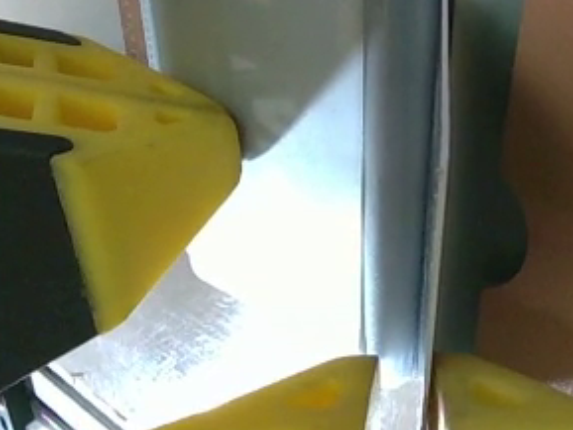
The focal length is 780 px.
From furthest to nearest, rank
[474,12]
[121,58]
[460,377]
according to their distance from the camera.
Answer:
[121,58] > [474,12] > [460,377]

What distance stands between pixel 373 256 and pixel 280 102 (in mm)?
31

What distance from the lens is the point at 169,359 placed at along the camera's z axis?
254mm

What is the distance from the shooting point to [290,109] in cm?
13.6

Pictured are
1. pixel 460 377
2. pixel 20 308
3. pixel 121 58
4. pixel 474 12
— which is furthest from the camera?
pixel 121 58

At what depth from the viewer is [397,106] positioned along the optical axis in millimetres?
119

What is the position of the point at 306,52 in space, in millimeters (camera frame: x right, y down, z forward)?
(3, -26, 126)

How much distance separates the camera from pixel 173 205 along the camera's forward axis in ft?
0.458

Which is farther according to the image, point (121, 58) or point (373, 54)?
point (121, 58)

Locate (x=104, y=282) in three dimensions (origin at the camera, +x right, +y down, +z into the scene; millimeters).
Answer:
(-29, 10, 133)

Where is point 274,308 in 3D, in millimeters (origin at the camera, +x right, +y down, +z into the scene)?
(-2, 20, 173)

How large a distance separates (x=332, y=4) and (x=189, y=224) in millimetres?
50

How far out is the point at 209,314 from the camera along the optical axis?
0.222 metres

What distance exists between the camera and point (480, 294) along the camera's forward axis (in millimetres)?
130

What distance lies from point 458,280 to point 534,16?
0.049 metres

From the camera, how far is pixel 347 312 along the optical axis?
0.503 feet

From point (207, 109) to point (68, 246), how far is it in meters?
0.036

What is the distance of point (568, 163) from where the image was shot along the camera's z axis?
0.108 metres

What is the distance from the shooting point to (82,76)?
0.506 feet

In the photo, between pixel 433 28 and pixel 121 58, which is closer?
pixel 433 28

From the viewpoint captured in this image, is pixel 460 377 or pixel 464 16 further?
pixel 464 16

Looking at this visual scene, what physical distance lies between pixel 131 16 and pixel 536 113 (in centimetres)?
10.3

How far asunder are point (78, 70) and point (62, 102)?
1.9 centimetres
